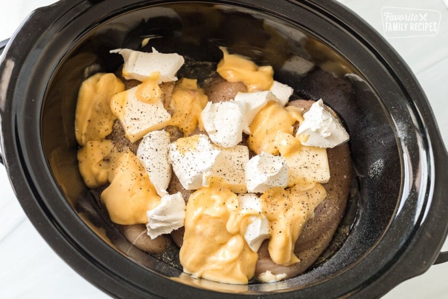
Relative to the camera, the white cream cheese cube seen at <150, 64> sits at a depth of 50 centimetres.
Between point <234, 13> and point <397, 22>, the one closer to the camera is point <234, 13>.
The 3D distance between point <234, 13> and the white cream cheese cube seen at <150, 64> comes to 7 centimetres.
Point <58, 49> lies at roughly 45 centimetres from the camera.
The camera sees point <146, 71> at a depth of 50 centimetres.
Taking depth into account, point <397, 22> and point <146, 71> are 22 centimetres apart.
